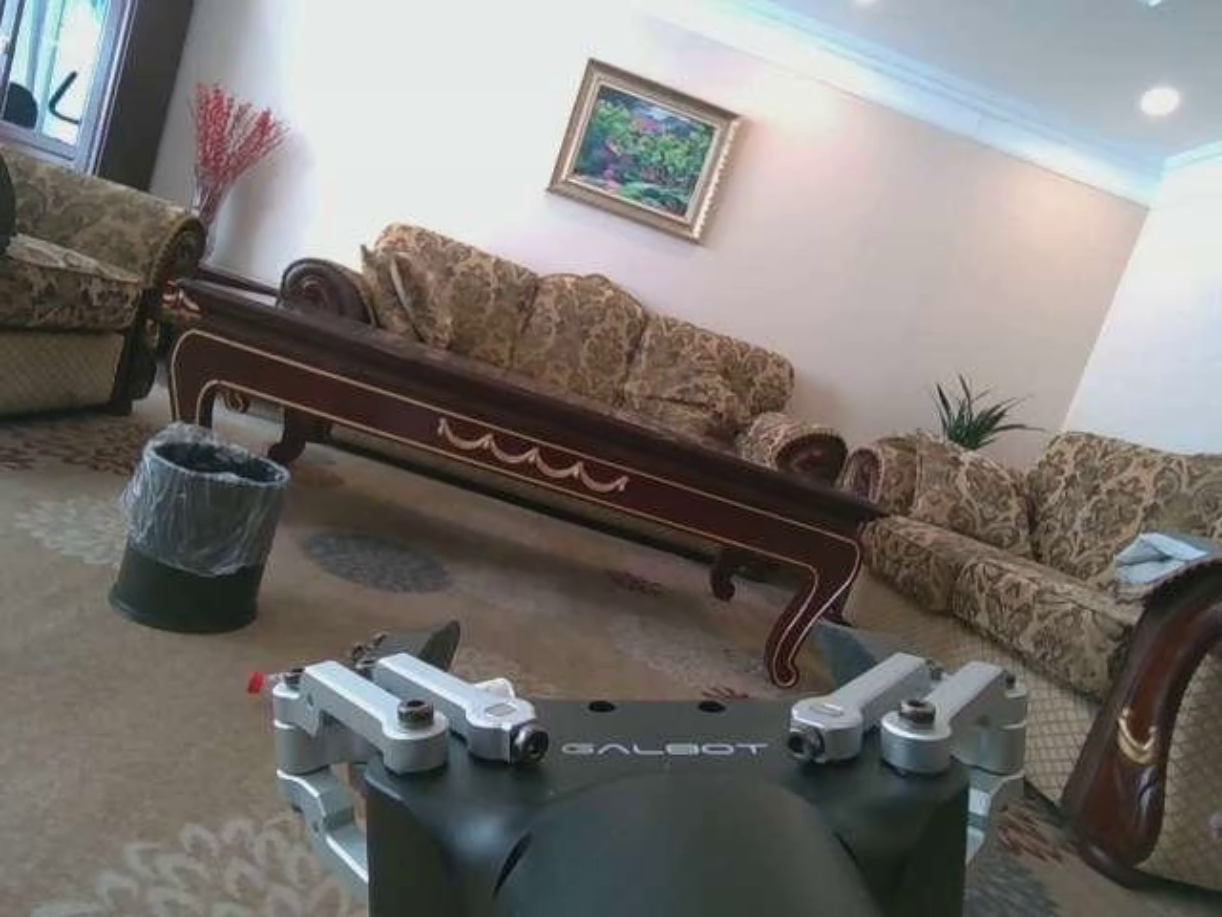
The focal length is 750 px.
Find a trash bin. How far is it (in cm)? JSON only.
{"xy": [201, 497], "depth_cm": 113.8}
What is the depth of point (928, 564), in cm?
211.9
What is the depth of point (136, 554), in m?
1.151
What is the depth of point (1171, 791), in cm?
134.2
